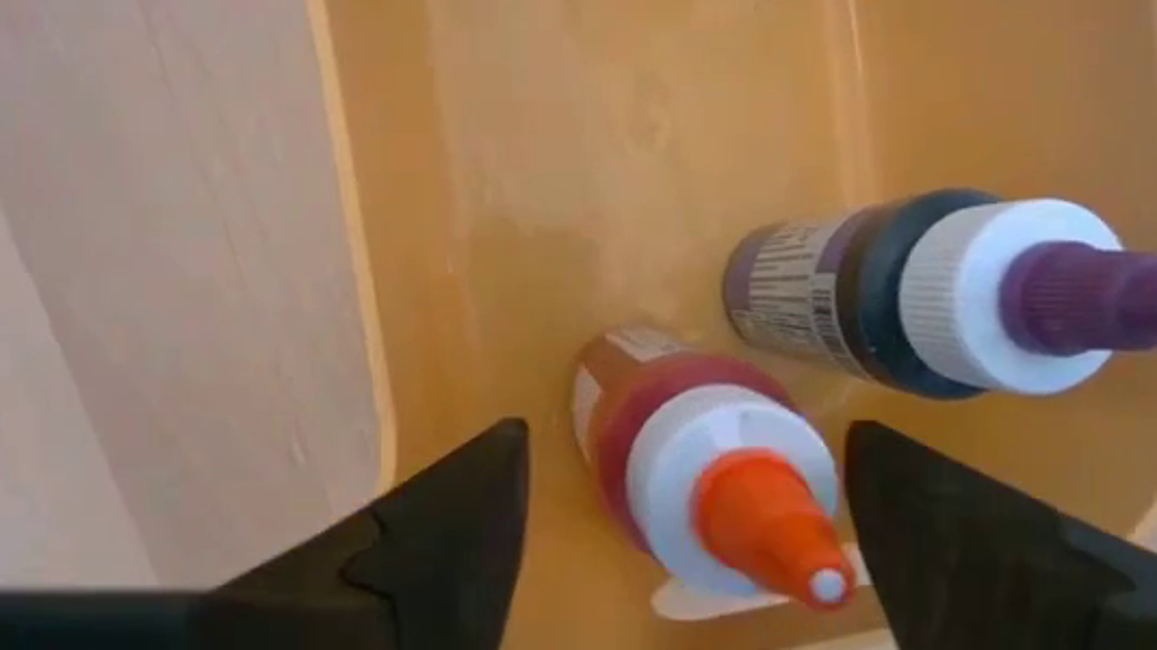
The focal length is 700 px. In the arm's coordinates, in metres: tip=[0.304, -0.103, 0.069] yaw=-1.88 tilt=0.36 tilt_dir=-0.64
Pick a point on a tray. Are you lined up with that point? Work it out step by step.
Tray: pixel (445, 113)
Spot straight below the gripper: (680, 467)
Error right in the image ~ -0.044 m
Error up in the image ~ 0.076 m
Image right, in the arm's axes = (cos(yaw), sin(yaw)) = (cos(-1.88), sin(-1.88)) = (-0.304, -0.953)
Image up, in the arm's axes = (-sin(yaw), cos(yaw)) = (0.953, -0.304)
Move = error right * image right + error up * image up = -0.044 * (-0.304, -0.953) + 0.076 * (0.953, -0.304) = (0.086, 0.019) m
Target = tip + move = (0.304, -0.103) + (0.086, 0.019) = (0.390, -0.084) m
Distance to move = sqrt(0.086**2 + 0.019**2) = 0.088 m
Lined up (within 0.02 m)? 0.088 >= 0.02, so no
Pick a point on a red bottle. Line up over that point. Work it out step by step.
Red bottle: pixel (700, 464)
Spot straight below the gripper: (680, 467)
Error right in the image ~ -0.001 m
Error up in the image ~ 0.004 m
Image right, in the arm's axes = (cos(yaw), sin(yaw)) = (cos(-1.88), sin(-1.88)) = (-0.304, -0.953)
Image up, in the arm's axes = (-sin(yaw), cos(yaw)) = (0.953, -0.304)
Move = error right * image right + error up * image up = -0.001 * (-0.304, -0.953) + 0.004 * (0.953, -0.304) = (0.004, 0.000) m
Target = tip + move = (0.304, -0.103) + (0.004, 0.000) = (0.308, -0.103) m
Distance to move = sqrt(0.004**2 + 0.000**2) = 0.004 m
Lined up before the move (within 0.02 m)? 0.004 < 0.02, so yes
